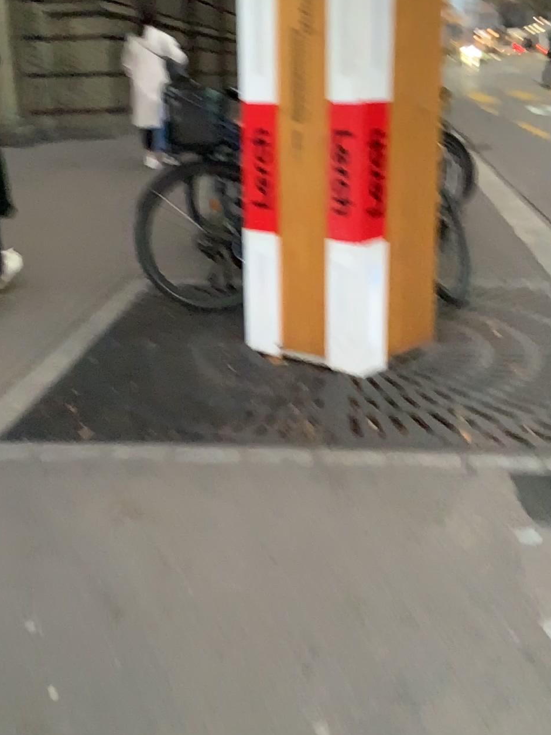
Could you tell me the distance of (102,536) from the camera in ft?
7.70

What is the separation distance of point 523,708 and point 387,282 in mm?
1919

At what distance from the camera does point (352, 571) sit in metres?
2.18

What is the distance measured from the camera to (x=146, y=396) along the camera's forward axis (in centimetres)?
334

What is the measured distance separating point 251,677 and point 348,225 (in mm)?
1957

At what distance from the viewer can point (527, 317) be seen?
4188 millimetres

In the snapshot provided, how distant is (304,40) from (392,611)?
2.13 metres

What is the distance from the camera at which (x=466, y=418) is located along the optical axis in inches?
121

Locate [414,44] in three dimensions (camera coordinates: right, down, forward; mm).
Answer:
(483, -1124, 3201)

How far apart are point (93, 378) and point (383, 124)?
55.9 inches

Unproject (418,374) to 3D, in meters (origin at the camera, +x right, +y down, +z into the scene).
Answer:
(0.54, 0.03, 3.52)

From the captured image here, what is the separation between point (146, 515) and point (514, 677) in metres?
1.04

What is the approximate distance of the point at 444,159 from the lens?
468cm

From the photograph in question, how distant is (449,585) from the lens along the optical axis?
212cm

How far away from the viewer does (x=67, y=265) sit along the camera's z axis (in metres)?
4.92

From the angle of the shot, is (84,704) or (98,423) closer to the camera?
(84,704)

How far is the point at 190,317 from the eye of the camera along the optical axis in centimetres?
430

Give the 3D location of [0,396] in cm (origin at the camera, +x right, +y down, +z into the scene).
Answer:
(-98, 10, 335)

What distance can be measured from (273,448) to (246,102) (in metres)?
1.45
